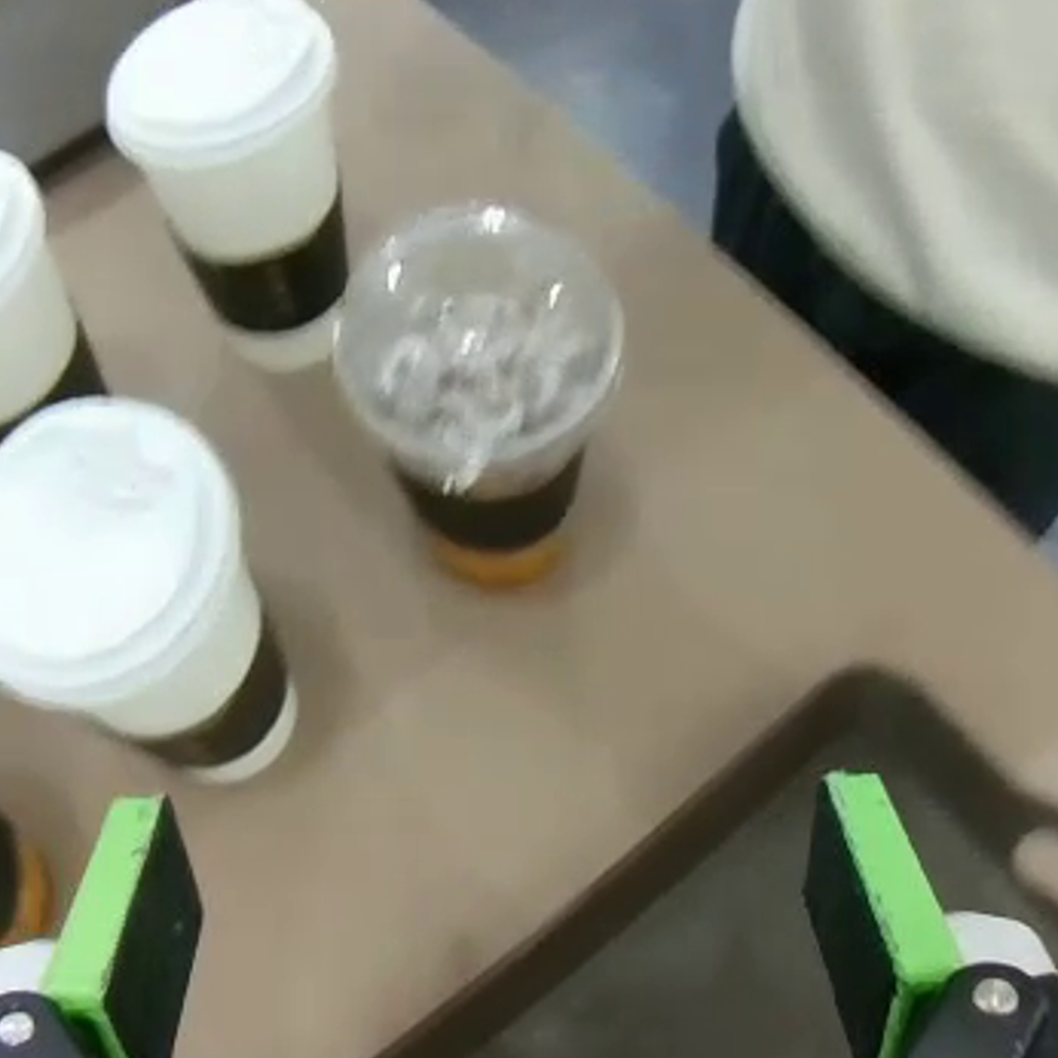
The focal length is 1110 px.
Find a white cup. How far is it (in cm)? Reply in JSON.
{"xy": [102, 588], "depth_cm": 27.5}
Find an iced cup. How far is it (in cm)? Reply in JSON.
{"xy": [481, 319], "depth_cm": 31.5}
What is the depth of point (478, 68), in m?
0.613
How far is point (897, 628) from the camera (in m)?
0.458
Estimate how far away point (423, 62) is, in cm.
61.4
